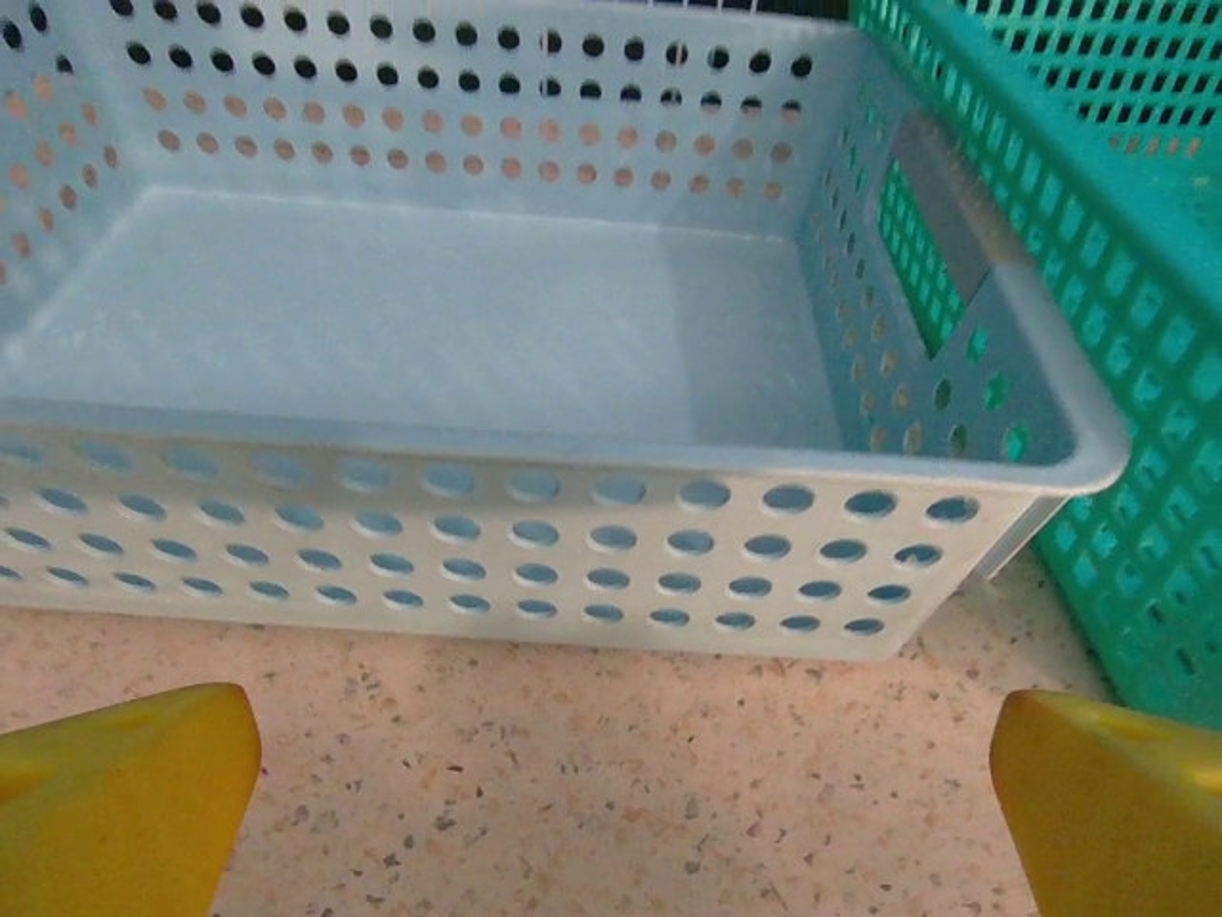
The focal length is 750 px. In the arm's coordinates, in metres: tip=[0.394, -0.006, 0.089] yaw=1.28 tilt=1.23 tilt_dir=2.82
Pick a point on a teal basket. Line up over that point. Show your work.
Teal basket: pixel (1117, 211)
Going straight down, the gripper lands at: (587, 889)
Gap right in the image ≈ 0.093 m
Gap up in the image ≈ 0.094 m
Image right, in the arm's axes = (cos(yaw), sin(yaw)) = (cos(1.28), sin(1.28)) = (0.287, 0.958)
Image up, in the arm's axes = (-sin(yaw), cos(yaw)) = (-0.958, 0.287)
Move = gap right × image right + gap up × image up = 0.093 × (0.287, 0.958) + 0.094 × (-0.958, 0.287) = (-0.063, 0.116) m
Target = tip + move = (0.394, -0.006) + (-0.063, 0.116) = (0.331, 0.110) m
Length of the move = √((-0.063)² + 0.116²) = 0.132 m
Lined up to begin with (within 0.02 m)? 0.132 ≥ 0.02, so no
